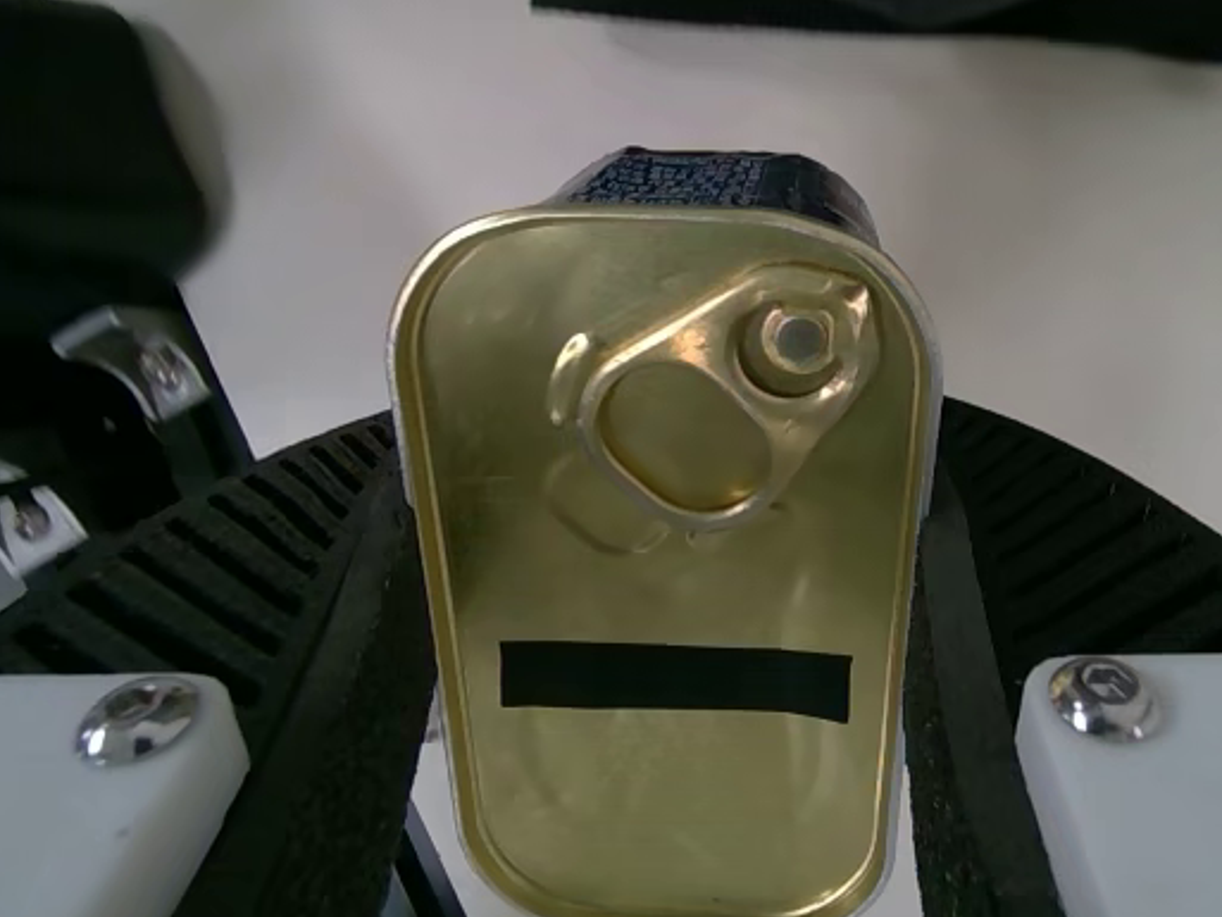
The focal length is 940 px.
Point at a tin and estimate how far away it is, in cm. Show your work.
Position in the image: (672, 789)
Opposite edges: (422, 541), (915, 541)
Apparent size = 915 - 422 = 493 px
Real size ≈ 5.1 cm
Depth = focal length * real size / apparent size = 940 * 5.1 / 493 = 9.7 cm
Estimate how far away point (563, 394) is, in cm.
9.3
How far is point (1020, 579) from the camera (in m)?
0.08
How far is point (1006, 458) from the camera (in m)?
0.10
